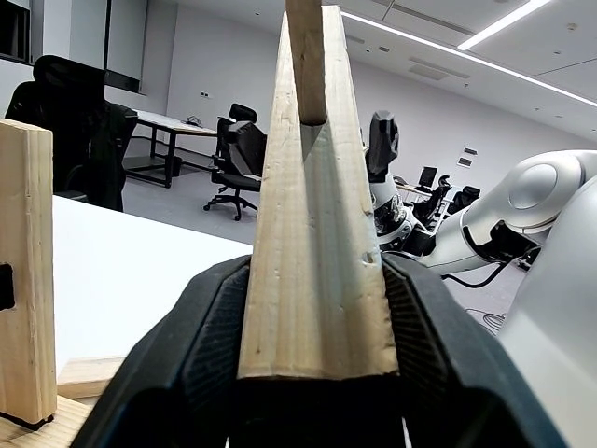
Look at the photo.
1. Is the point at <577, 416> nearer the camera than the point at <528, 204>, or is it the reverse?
point at <577, 416>
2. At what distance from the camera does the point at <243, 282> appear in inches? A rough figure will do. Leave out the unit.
3
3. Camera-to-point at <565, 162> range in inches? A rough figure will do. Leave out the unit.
9
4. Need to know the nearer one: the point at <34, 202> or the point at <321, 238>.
point at <321, 238>
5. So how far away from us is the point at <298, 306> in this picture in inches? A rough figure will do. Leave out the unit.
3
